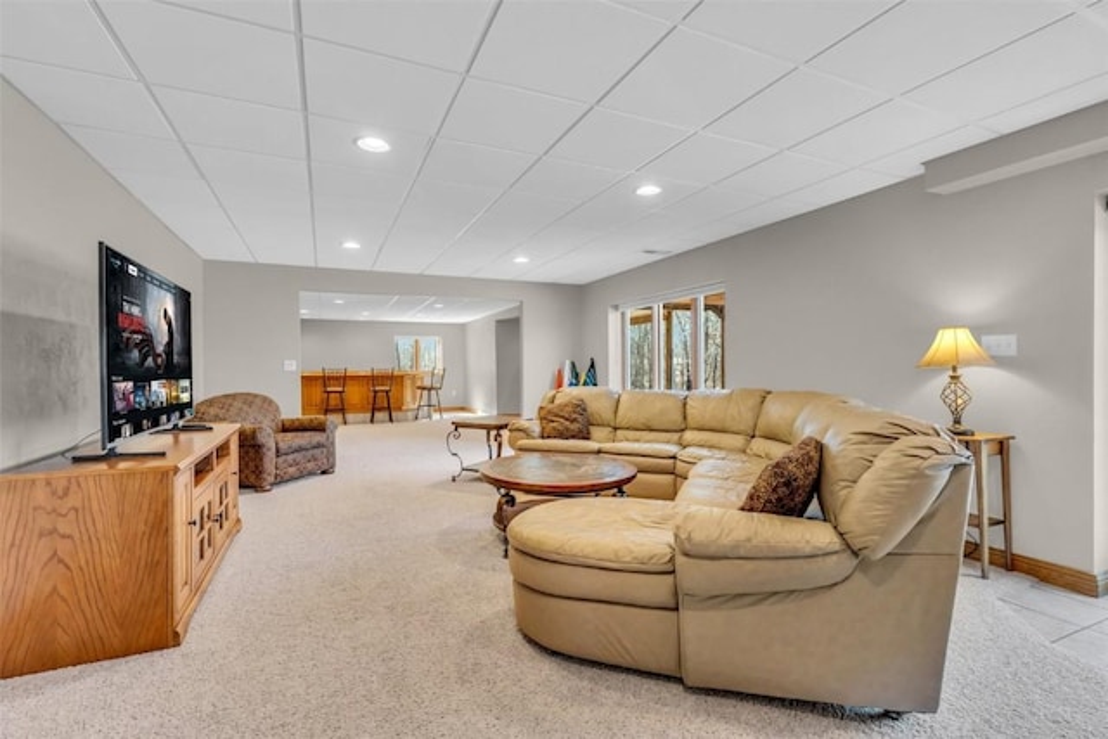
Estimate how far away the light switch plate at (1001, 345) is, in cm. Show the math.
Edge pixels: (981, 344), (1018, 344)
Actual size ≈ 21.2 cm
Apparent size = 1018 - 981 = 37 px
Focal length ≈ 520 px
Depth = focal length × actual size / apparent size = 520 × 21.2 / 37 = 297.9 cm
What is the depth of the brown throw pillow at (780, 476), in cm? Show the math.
Edge pixels: (815, 438), (770, 514)
Actual size ≈ 33.1 cm
Apparent size = √((815 - 770)² + (514 - 438)²) = 88 px
Depth = focal length × actual size / apparent size = 520 × 33.1 / 88 = 195.6 cm
